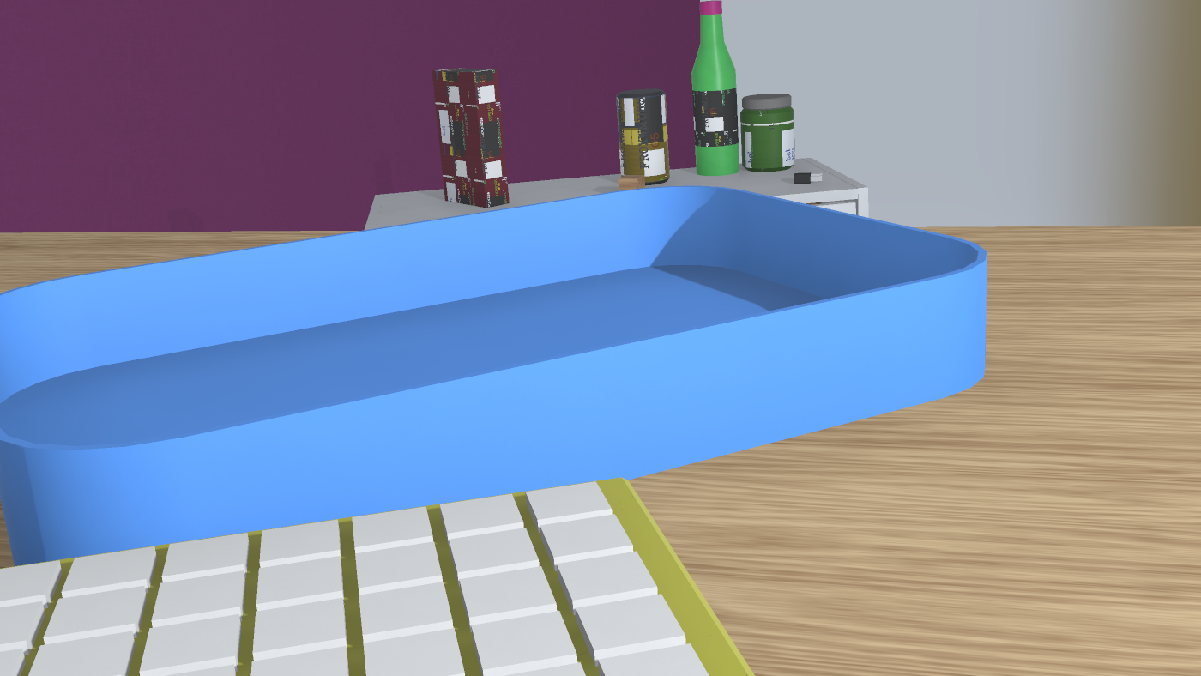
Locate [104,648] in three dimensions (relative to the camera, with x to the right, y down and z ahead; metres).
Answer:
(-0.089, 0.055, 0.234)

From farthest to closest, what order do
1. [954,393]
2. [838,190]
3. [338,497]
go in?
1. [838,190]
2. [954,393]
3. [338,497]

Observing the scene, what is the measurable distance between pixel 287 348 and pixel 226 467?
18.4cm

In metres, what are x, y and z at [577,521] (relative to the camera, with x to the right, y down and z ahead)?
(-0.005, 0.038, 0.273)

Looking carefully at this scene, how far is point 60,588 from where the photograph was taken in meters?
0.266

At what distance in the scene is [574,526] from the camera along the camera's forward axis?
10.67 inches

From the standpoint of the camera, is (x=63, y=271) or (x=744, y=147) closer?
(x=63, y=271)

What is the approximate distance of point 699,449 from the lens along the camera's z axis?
0.345 m

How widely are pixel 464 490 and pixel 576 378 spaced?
0.126 feet

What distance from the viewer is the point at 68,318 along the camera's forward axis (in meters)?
0.454

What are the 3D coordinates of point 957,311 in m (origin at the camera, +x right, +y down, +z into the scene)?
(0.103, -0.008, 0.377)

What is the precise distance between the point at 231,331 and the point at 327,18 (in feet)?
12.037

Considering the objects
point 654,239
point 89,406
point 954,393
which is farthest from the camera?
point 654,239

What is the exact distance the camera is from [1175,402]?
364 millimetres

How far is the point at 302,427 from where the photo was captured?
0.295m

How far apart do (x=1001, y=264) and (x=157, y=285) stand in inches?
12.79

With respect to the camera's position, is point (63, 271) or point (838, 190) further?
point (838, 190)

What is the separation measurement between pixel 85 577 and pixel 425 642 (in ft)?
0.265

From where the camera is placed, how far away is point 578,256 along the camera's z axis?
1.771 feet

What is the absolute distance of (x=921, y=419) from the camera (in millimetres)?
365

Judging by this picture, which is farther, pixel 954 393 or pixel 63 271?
pixel 63 271

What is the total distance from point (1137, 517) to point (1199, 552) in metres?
0.020

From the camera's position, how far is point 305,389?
0.421m
